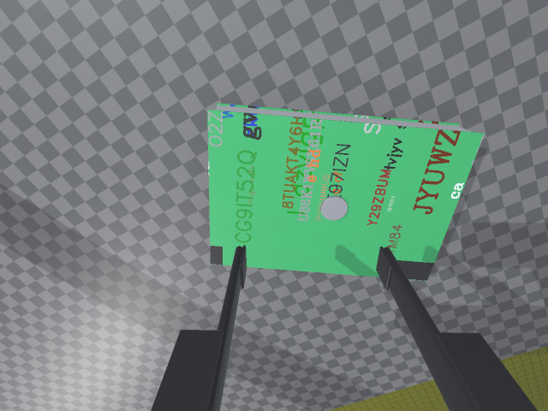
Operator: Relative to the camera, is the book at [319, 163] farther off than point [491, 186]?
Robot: nope
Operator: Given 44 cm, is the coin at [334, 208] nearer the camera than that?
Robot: yep
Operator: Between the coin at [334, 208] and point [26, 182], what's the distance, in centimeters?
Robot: 25.3
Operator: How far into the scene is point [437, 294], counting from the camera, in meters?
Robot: 0.295
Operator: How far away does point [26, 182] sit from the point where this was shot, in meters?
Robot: 0.251
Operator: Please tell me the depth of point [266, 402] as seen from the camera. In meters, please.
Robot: 0.378
